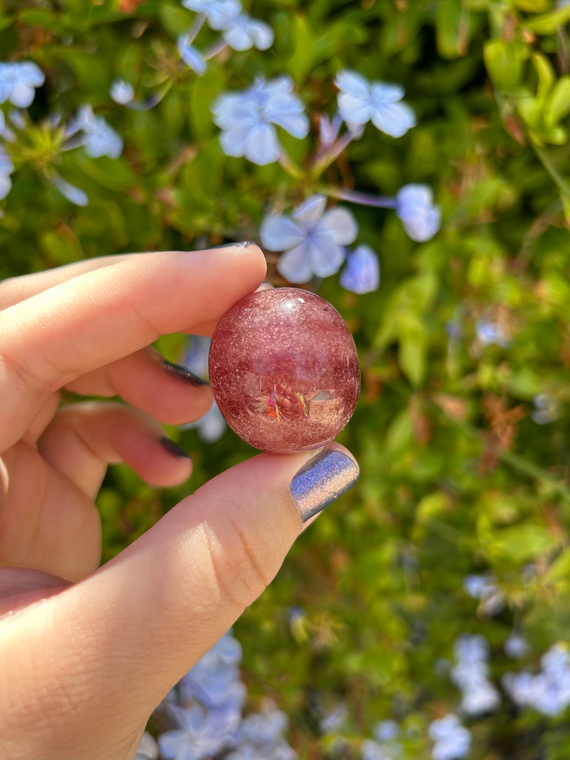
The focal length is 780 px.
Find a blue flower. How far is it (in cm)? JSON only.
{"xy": [259, 119], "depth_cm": 20.0}
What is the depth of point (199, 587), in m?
0.162
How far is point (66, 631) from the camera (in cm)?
15.5
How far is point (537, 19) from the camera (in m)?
0.217
